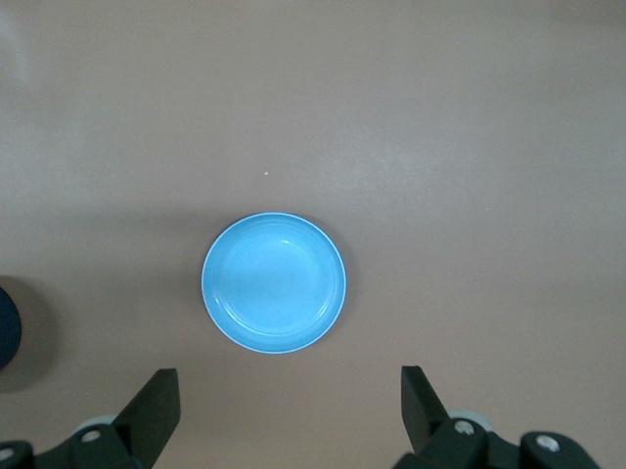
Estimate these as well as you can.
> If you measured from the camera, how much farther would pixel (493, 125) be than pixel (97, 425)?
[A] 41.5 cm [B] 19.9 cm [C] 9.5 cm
[A] 41.5 cm
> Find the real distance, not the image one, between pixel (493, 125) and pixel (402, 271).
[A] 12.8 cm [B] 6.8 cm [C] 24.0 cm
[C] 24.0 cm
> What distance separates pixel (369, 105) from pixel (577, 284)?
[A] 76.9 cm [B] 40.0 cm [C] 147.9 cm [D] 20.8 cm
[B] 40.0 cm
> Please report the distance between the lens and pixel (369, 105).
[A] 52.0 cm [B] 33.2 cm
[A] 52.0 cm
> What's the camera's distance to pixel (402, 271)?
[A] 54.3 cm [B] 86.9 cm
[A] 54.3 cm
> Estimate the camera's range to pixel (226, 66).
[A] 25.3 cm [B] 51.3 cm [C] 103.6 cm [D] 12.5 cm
[B] 51.3 cm
